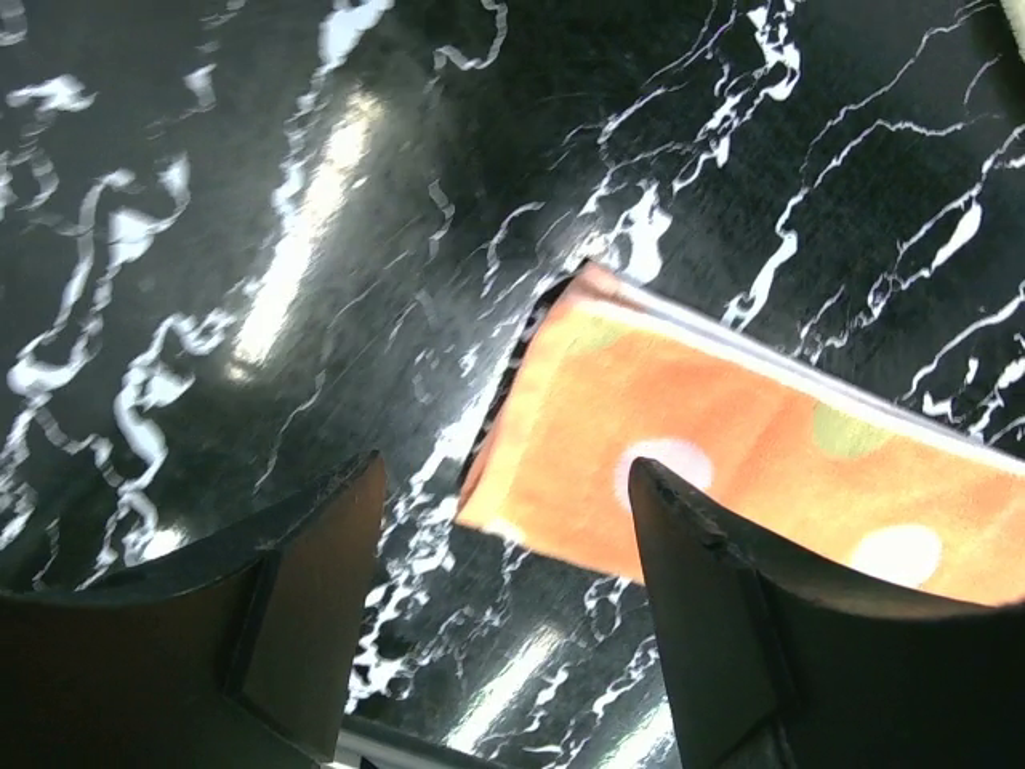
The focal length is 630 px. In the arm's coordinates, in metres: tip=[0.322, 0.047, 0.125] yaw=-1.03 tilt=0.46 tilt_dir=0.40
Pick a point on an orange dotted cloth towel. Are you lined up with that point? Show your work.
Orange dotted cloth towel: pixel (625, 377)
Spot straight below the gripper: (490, 328)
Offset right in the image ≈ 0.055 m
Offset up in the image ≈ -0.019 m
Image right, in the arm's axes = (cos(yaw), sin(yaw)) = (cos(-1.03), sin(-1.03)) = (0.515, -0.857)
Image up, in the arm's axes = (-sin(yaw), cos(yaw)) = (0.857, 0.515)
Move = offset right · image right + offset up · image up = 0.055 · (0.515, -0.857) + (-0.019) · (0.857, 0.515) = (0.012, -0.057) m
Target = tip + move = (0.322, 0.047) + (0.012, -0.057) = (0.334, -0.010) m
Length of the move = √(0.012² + (-0.057)²) = 0.058 m
Lined up (within 0.02 m)? 0.058 ≥ 0.02, so no
